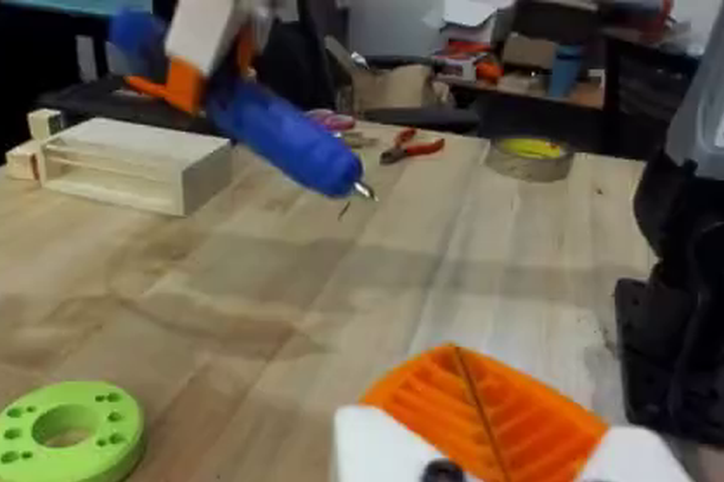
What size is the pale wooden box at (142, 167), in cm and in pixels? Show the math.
Actual size ≈ 21.2 cm
Opposite edges: (40, 150), (229, 182)
Size in the image = √((229 - 40)² + (182 - 150)²) = 192 px
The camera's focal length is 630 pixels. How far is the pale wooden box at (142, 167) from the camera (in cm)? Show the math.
Depth = focal length × actual size / size in the image = 630 × 21.2 / 192 = 69.6 cm
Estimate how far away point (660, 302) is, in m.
0.45
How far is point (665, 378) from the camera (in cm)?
44.3
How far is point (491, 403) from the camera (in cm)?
14.8
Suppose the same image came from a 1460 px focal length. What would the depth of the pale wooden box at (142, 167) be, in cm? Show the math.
Depth = focal length × actual size / size in the image = 1460 × 21.2 / 192 = 161.2 cm
